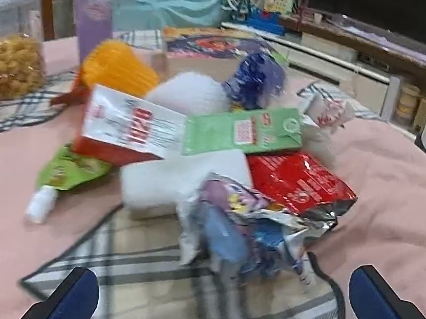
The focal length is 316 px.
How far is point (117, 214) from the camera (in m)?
0.215
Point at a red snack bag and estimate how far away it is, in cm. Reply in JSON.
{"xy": [297, 181], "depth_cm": 19.6}
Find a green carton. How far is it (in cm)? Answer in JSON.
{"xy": [242, 137], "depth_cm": 21.9}
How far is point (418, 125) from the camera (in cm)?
125.1
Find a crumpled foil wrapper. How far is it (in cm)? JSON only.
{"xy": [246, 232], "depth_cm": 15.5}
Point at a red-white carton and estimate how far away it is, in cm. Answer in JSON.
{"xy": [133, 124], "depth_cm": 22.6}
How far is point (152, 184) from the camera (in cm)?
18.7
